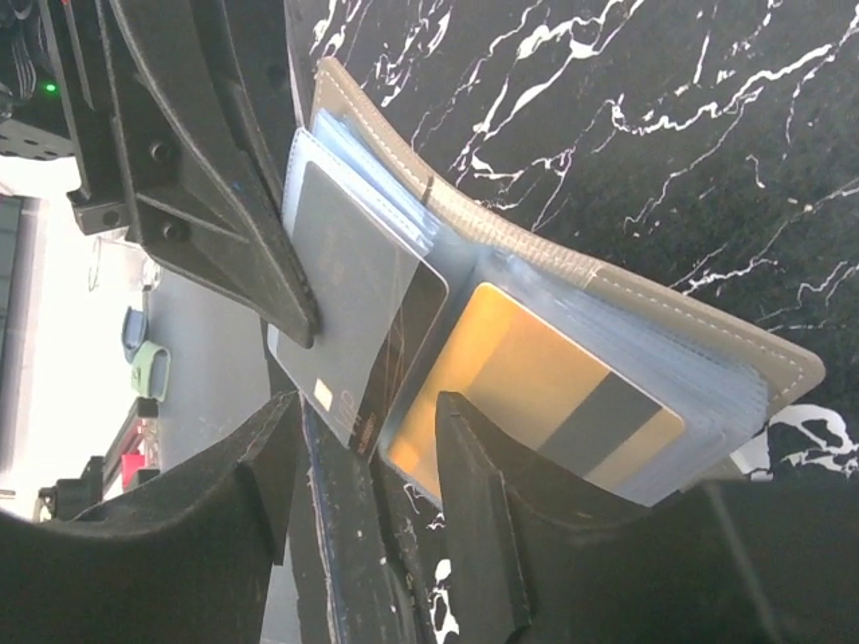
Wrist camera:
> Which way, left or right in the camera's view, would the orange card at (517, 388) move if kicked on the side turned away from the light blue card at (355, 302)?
left
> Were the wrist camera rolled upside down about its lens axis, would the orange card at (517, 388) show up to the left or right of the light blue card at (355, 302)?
left
